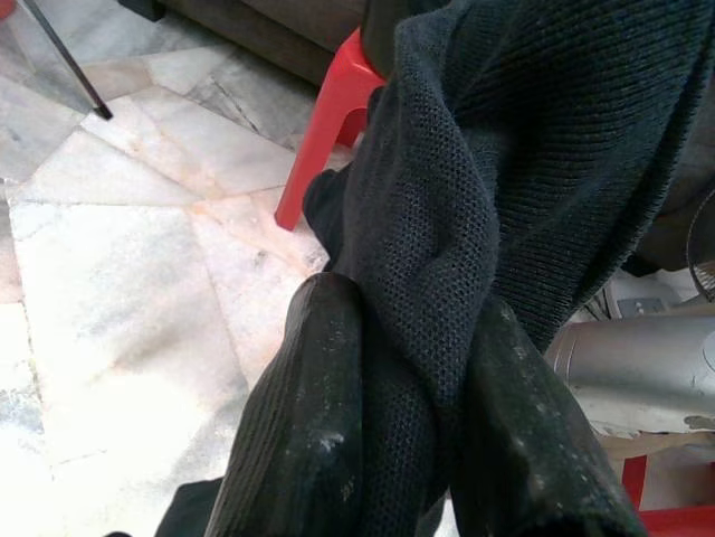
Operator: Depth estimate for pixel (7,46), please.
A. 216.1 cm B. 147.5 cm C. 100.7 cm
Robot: C. 100.7 cm
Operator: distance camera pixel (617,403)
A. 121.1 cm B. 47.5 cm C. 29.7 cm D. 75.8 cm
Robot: C. 29.7 cm
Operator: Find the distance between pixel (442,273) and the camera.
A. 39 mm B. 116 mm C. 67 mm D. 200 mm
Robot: C. 67 mm
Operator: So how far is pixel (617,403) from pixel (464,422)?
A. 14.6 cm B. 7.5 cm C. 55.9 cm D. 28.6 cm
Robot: D. 28.6 cm
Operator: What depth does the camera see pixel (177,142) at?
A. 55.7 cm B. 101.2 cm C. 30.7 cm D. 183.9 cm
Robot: B. 101.2 cm
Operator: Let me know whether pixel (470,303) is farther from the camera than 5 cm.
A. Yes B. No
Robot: A. Yes
